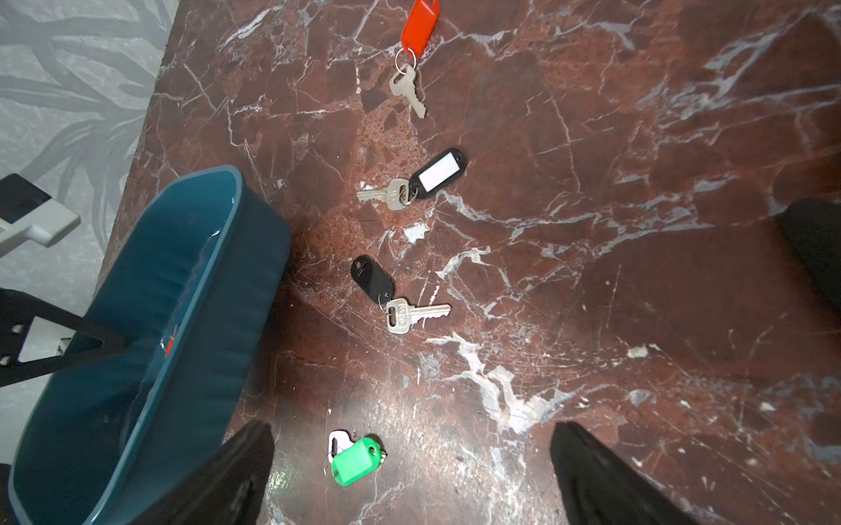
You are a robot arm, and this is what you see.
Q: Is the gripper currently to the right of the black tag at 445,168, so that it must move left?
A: Nope
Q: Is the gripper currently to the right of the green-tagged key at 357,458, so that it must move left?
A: Yep
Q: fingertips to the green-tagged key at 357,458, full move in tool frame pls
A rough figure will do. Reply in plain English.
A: Move the gripper 4 centimetres to the left, 14 centimetres down and 8 centimetres forward.
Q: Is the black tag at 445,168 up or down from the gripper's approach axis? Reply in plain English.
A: For pointing at the black tag at 445,168, the required vertical shift in the gripper frame is up.
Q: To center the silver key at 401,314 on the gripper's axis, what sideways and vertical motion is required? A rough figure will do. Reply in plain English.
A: Aligning the claw with the silver key at 401,314 in the end effector's frame takes 1 centimetre to the left and 5 centimetres down.
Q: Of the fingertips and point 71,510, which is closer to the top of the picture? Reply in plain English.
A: The fingertips are nearer the top of the picture than point 71,510.
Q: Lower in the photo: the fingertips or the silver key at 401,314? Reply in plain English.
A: The fingertips are lower in the photo.
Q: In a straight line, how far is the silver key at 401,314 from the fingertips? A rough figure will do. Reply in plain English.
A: Distance is 14 centimetres.
